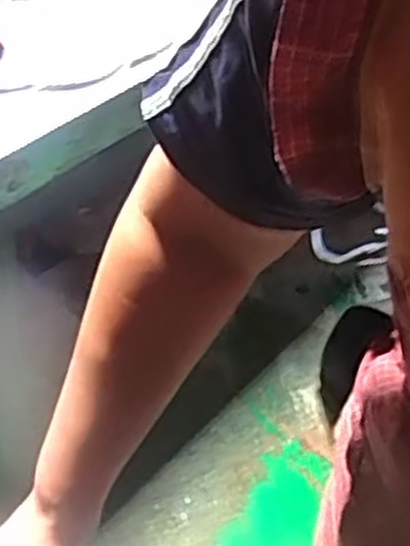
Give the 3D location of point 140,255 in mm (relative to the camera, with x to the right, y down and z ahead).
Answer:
(-35, -10, 429)

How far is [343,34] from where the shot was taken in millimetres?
217

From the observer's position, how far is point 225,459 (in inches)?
52.71

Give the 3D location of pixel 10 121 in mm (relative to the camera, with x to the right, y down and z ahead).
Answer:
(-225, -175, 898)

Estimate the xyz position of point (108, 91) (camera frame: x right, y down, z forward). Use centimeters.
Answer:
(-11.2, -21.1, 90.0)

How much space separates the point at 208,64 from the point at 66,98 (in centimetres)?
61.6

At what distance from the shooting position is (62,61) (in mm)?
891

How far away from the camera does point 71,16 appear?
98.0cm

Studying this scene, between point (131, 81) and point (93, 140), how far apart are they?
0.310 feet

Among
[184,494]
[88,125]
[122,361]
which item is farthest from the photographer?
[184,494]

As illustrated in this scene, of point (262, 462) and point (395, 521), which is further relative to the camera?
point (262, 462)

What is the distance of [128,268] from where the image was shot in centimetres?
43.4

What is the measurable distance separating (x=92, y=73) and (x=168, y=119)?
0.57 m

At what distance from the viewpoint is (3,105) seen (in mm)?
877

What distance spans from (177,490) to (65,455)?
856mm

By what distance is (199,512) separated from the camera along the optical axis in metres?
1.29

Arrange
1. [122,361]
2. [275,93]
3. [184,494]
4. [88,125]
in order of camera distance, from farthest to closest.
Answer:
1. [184,494]
2. [88,125]
3. [122,361]
4. [275,93]

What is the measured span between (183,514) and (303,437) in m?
0.24

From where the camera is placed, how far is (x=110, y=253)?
0.44 meters

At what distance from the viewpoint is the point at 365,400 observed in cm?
48.9

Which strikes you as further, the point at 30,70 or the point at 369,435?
the point at 30,70

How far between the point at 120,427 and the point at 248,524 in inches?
33.83

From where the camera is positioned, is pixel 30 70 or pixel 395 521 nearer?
pixel 395 521
